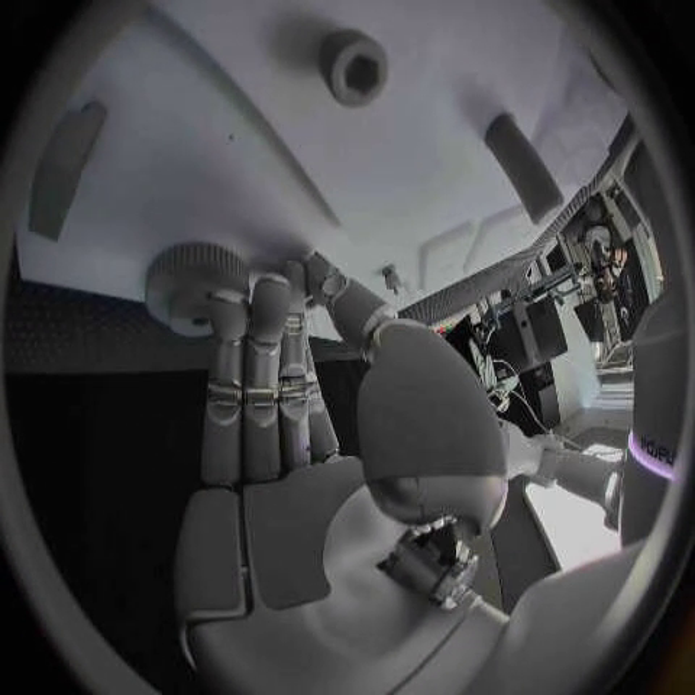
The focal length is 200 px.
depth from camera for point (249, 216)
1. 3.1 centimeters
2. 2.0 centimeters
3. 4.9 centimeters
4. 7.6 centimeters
4. 7.6 centimeters
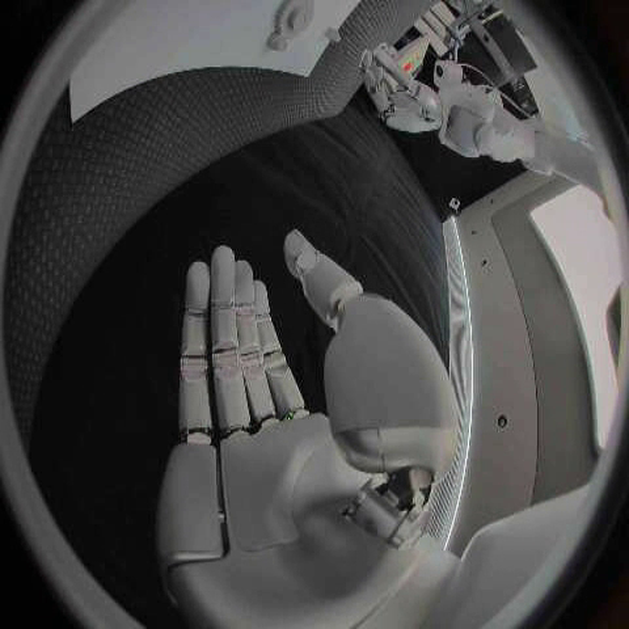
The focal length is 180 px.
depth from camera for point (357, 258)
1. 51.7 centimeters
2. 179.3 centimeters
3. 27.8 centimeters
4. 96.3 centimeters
4. 96.3 centimeters
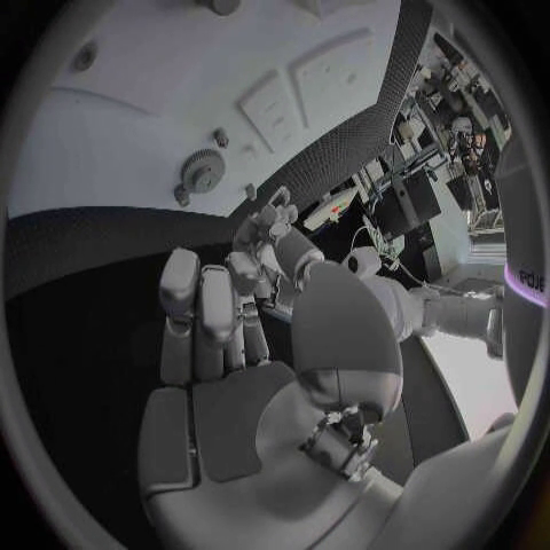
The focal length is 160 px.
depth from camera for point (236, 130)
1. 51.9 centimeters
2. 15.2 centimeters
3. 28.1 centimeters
2. 15.2 centimeters
